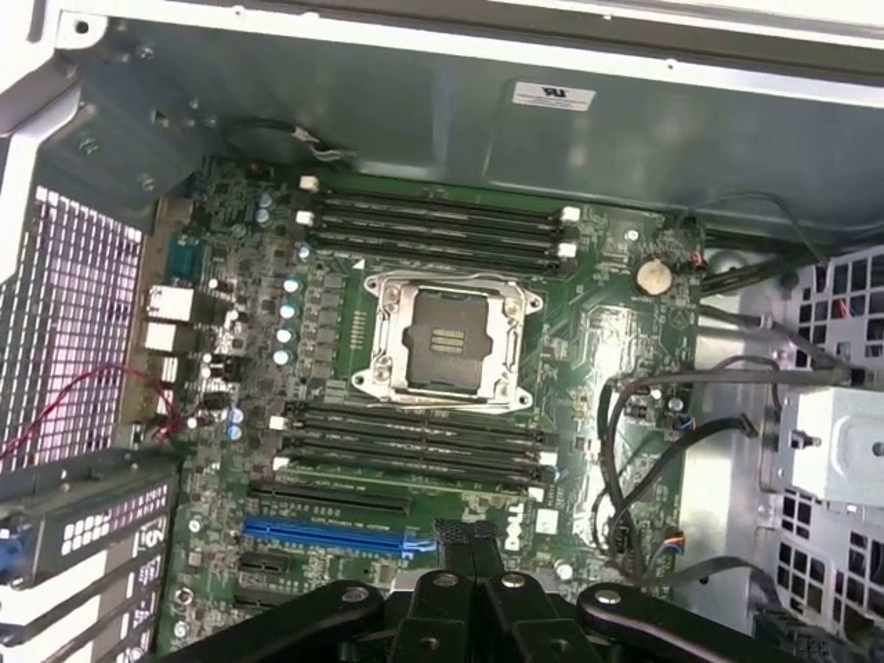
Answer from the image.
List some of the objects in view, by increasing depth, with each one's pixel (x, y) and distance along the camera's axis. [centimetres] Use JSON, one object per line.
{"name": "black cable", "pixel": [705, 569], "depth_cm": 28.8}
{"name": "blue PCIe slot", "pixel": [404, 546], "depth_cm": 29.8}
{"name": "black RAM slot", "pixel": [258, 489], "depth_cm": 30.5}
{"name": "black RAM slot", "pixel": [243, 597], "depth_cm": 30.5}
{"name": "black RAM slot", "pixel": [249, 561], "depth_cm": 30.7}
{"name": "black RAM slot", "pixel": [301, 455], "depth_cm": 30.7}
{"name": "black cable", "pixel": [742, 424], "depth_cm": 30.8}
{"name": "black RAM slot", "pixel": [431, 455], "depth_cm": 31.0}
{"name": "black RAM slot", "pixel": [394, 433], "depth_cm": 31.1}
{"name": "green motherboard", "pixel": [408, 355], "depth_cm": 31.2}
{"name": "silver CPU socket", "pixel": [439, 340], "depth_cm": 31.3}
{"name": "black RAM slot", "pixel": [419, 235], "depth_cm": 31.8}
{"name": "black RAM slot", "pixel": [366, 247], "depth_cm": 31.8}
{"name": "black RAM slot", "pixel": [391, 216], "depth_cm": 31.8}
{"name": "black RAM slot", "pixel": [475, 212], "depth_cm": 31.8}

